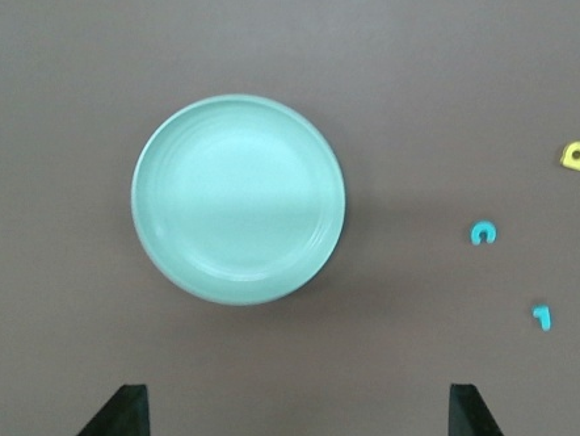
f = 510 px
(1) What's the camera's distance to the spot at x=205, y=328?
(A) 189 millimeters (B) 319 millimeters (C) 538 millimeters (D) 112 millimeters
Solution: C
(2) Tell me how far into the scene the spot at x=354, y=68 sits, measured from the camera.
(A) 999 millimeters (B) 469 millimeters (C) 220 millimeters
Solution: B
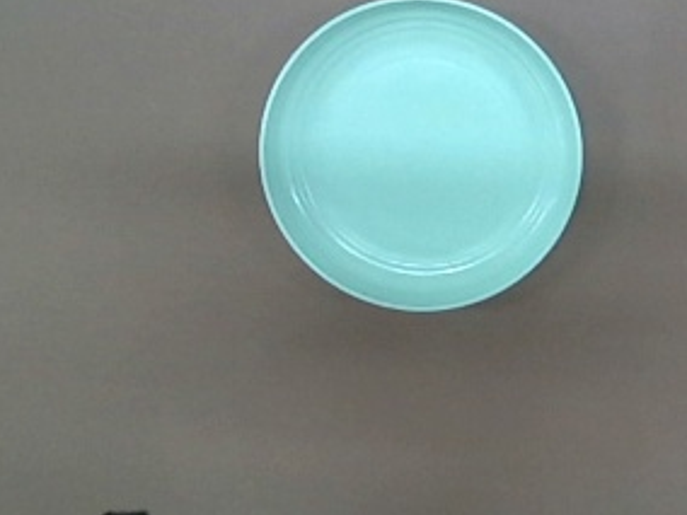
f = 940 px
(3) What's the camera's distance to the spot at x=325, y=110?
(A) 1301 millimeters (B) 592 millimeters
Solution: B
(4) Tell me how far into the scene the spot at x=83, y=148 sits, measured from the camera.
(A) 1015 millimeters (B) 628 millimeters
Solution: B
